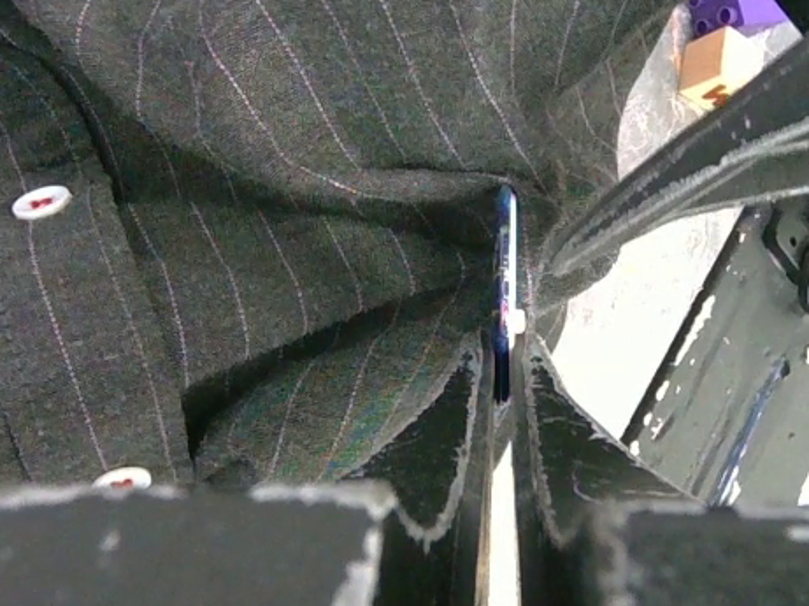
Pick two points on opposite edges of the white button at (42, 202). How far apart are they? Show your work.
True size ≈ 1.2 cm
Opposite edges: (15, 212), (71, 193)
Size in pixels = sqrt((71 - 15)^2 + (212 - 193)^2) = 59 px
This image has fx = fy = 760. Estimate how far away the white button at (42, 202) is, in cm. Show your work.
Depth = focal length * true size / size in pixels = 760 * 1.2 / 59 = 15.5 cm
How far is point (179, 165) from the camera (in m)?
0.15
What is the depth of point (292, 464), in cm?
15.1
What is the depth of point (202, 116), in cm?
14.1
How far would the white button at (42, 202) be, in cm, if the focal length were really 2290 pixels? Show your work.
Depth = focal length * true size / size in pixels = 2290 * 1.2 / 59 = 46.6 cm
